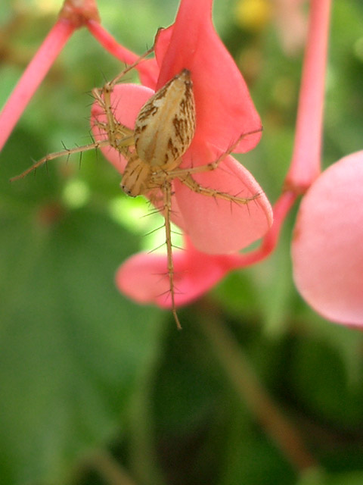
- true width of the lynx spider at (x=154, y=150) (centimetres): 1.6
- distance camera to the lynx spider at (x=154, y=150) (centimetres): 6.7
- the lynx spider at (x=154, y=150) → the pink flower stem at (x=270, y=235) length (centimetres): 1.0
